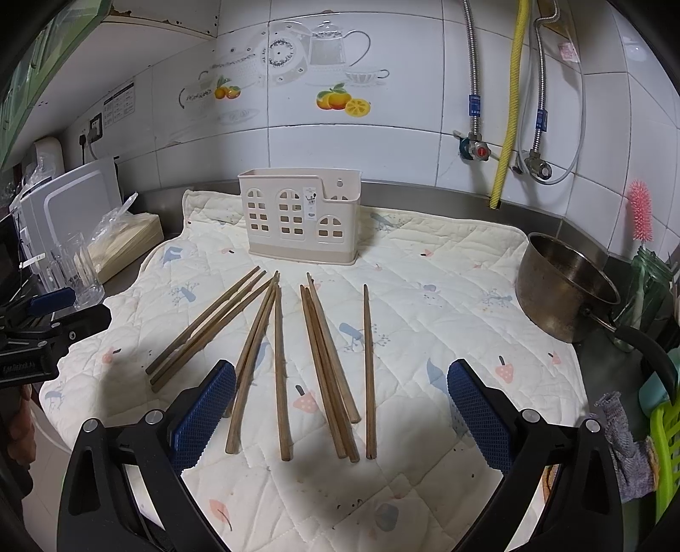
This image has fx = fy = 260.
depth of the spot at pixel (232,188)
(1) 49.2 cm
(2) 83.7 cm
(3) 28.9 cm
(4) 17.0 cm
1
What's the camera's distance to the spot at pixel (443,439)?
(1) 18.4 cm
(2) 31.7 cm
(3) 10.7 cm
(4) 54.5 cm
1
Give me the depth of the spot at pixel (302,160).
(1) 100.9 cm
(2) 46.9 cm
2
